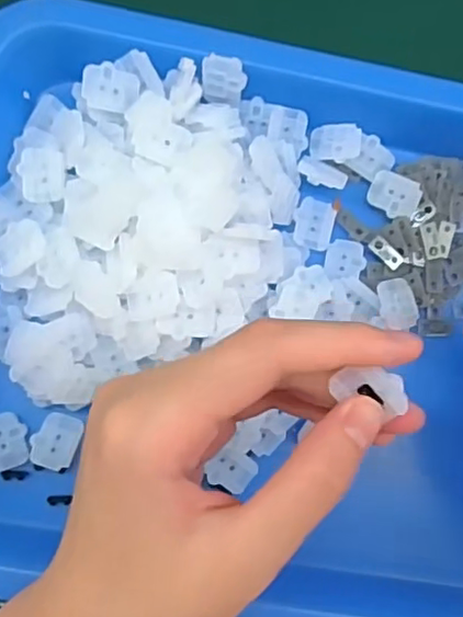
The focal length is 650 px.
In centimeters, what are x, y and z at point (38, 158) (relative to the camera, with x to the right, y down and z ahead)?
(-7.4, -5.7, 26.3)

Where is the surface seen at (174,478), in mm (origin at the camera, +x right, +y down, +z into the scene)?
(-14, 44, 164)

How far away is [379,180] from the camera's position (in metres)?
0.275

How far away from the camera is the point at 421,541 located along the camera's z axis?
274mm

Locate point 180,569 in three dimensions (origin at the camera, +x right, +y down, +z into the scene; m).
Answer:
(-0.013, 0.069, 0.166)

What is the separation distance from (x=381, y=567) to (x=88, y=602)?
15.1 centimetres

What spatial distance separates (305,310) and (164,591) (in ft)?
0.404

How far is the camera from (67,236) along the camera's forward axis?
0.252 metres

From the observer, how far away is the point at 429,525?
0.275 meters

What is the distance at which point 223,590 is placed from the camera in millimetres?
168

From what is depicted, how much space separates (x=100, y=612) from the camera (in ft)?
0.570

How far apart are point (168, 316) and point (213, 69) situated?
0.100m

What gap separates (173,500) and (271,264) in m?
0.120

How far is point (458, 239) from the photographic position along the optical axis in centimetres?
27.7

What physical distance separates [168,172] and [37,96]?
0.248ft

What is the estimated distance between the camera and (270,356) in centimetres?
16.5

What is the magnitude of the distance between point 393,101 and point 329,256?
81 mm

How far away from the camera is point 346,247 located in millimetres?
274
